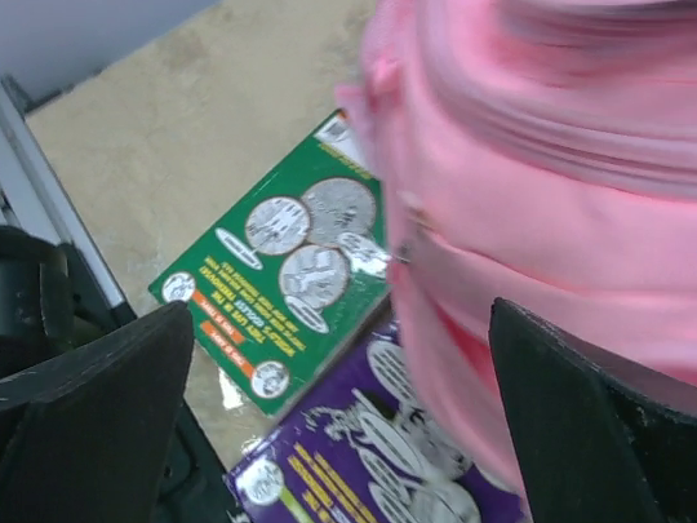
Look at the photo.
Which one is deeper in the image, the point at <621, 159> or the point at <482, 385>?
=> point at <482, 385>
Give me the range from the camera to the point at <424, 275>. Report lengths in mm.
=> 205
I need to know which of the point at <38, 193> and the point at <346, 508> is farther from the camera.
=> point at <38, 193>
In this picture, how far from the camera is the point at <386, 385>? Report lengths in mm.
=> 308
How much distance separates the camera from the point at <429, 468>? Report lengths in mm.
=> 290
